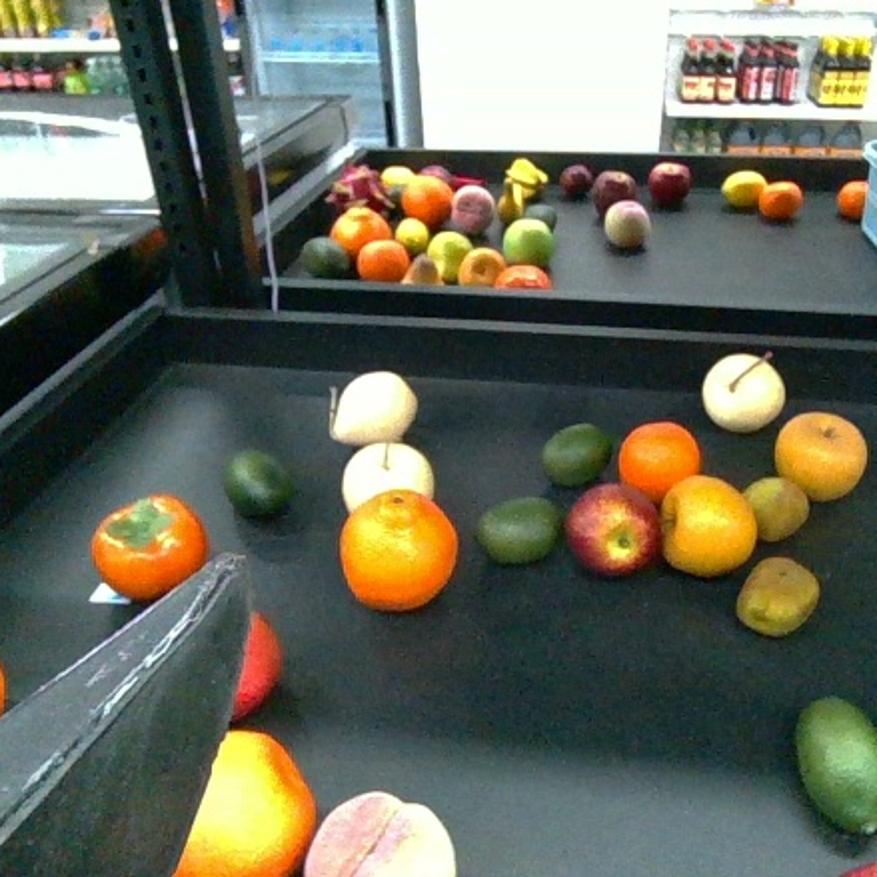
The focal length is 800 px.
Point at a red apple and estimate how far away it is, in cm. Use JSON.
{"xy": [612, 522], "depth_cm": 66.7}
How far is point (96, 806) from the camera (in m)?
0.070
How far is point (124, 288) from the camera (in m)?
1.007
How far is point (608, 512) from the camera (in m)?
0.672
